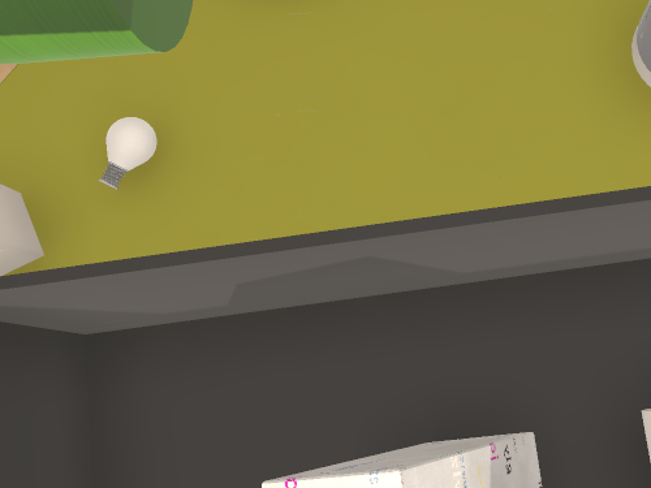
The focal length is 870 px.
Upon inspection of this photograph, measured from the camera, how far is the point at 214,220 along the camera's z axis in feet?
1.64

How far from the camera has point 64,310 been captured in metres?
0.40

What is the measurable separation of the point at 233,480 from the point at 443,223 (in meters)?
0.23

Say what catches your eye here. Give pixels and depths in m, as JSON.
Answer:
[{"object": "bulb", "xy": [128, 147], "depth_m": 0.487}]

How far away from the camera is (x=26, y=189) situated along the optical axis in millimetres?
519

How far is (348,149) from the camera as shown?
494 millimetres

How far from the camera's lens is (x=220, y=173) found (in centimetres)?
50.3

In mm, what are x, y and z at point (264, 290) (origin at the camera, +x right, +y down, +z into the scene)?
(-28, 22, 408)

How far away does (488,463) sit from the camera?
14.66 inches

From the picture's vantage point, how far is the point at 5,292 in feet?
1.09

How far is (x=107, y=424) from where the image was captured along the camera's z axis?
0.48m

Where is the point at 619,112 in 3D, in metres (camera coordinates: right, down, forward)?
(0.163, -0.073, 0.473)
